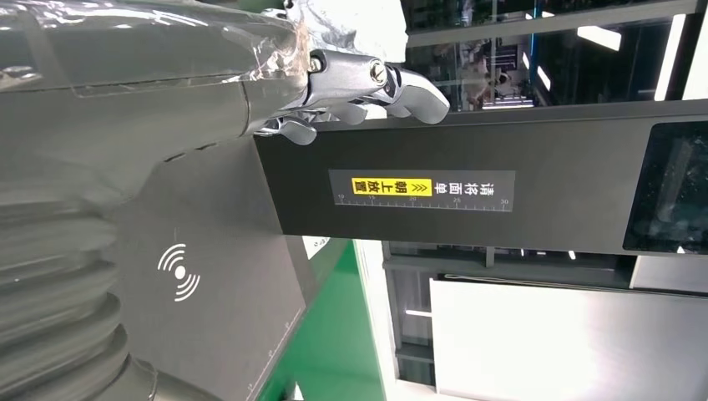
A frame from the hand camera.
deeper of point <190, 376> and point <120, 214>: point <190, 376>
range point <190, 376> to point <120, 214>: 16.3 centimetres
